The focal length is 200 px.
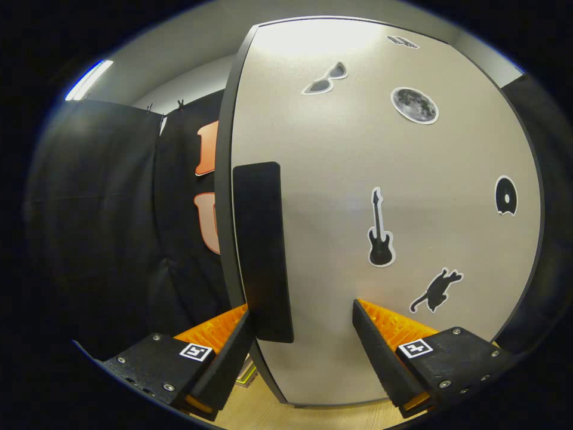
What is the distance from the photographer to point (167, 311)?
0.687 meters

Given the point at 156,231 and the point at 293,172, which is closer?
the point at 293,172

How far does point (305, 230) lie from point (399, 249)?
70mm

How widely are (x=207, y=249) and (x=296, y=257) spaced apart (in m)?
0.681

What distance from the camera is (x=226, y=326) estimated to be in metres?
0.100

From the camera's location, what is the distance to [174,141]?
2.466 ft

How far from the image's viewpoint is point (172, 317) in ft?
2.262

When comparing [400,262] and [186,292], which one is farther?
[186,292]

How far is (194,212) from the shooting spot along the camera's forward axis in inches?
28.79

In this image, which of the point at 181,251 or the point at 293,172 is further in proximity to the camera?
the point at 181,251

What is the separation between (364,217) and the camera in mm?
126

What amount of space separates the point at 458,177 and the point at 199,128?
35.70 inches

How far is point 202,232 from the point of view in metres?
0.726

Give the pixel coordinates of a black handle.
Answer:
(261, 251)

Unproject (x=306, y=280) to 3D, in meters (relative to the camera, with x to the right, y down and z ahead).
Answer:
(0.014, 0.056, 0.138)

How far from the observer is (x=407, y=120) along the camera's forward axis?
11.4 centimetres

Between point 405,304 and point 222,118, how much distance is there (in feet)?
0.781

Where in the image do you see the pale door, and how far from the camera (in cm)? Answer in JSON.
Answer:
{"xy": [394, 179], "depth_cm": 12.0}

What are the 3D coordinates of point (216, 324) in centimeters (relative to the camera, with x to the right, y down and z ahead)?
(-4.6, 7.8, 10.0)
